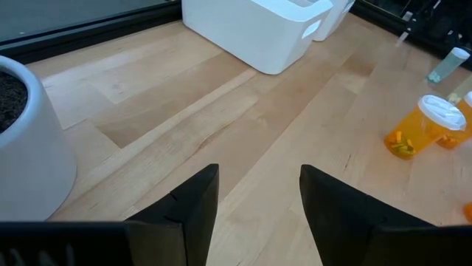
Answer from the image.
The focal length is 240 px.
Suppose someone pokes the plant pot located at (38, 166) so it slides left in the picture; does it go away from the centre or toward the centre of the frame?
away from the centre

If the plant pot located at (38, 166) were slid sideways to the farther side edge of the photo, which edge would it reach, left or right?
right

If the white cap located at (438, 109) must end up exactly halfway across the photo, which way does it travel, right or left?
left

